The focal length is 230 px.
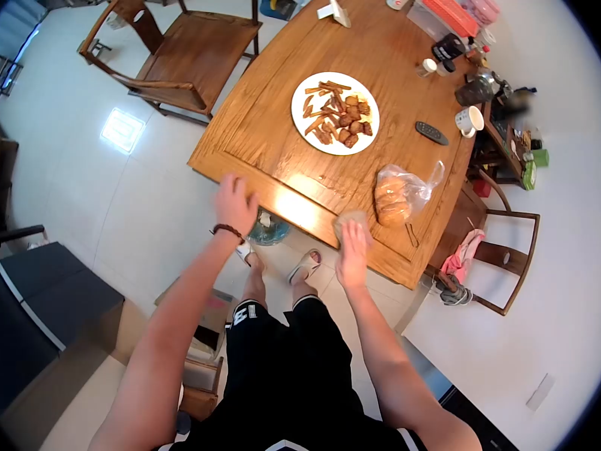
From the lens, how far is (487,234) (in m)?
1.049

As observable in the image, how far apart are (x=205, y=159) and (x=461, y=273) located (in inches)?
52.71

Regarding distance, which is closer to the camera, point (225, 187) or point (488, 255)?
point (225, 187)

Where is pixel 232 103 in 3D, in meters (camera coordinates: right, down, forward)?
(-0.176, -0.324, 0.531)

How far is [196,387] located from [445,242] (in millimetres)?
1843

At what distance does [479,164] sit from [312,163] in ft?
4.570

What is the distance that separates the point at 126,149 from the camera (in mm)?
2728

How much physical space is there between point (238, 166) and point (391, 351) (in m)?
0.539

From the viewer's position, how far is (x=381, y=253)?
647mm

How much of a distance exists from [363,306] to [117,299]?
1758 mm

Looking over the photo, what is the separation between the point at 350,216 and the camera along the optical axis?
0.599m

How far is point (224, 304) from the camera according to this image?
117.5cm

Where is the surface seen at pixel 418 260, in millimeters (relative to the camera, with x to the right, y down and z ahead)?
(382, 112, 674)

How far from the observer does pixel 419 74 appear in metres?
0.596

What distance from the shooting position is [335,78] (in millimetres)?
549

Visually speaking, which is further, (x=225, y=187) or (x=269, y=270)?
(x=269, y=270)

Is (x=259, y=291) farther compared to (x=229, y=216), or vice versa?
(x=259, y=291)

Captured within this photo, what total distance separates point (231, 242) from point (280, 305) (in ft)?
4.020

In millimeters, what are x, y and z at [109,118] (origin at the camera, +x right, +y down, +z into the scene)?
(-3538, -2012, 2855)

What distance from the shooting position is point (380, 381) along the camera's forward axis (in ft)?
1.098

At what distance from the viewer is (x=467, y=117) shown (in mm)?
578
